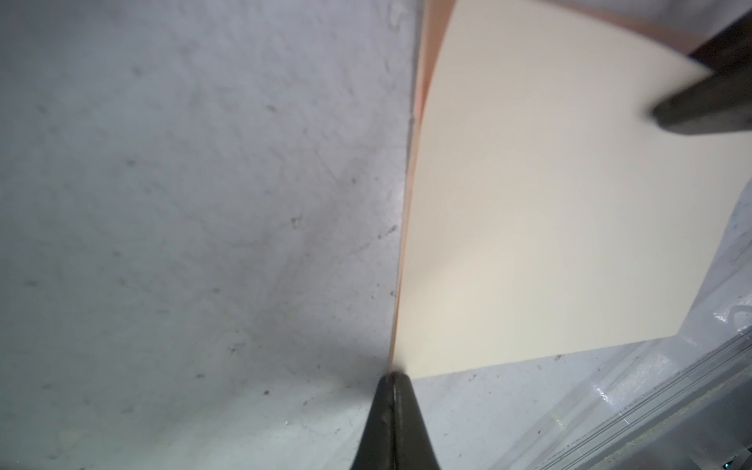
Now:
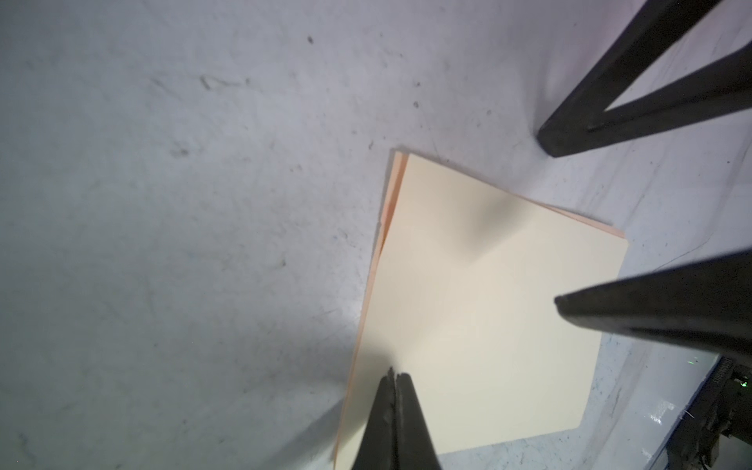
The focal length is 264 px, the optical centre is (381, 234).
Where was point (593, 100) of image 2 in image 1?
moved
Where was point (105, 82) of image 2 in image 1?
out of view
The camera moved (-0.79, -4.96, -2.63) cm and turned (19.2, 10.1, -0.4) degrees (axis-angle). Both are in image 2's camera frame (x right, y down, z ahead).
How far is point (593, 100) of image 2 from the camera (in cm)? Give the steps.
Same point in image 1: it moved, so can't triangulate
Depth ~ 9.3 cm
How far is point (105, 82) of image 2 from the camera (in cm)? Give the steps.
Same point in image 1: out of view, so can't triangulate
Depth ~ 5.0 cm
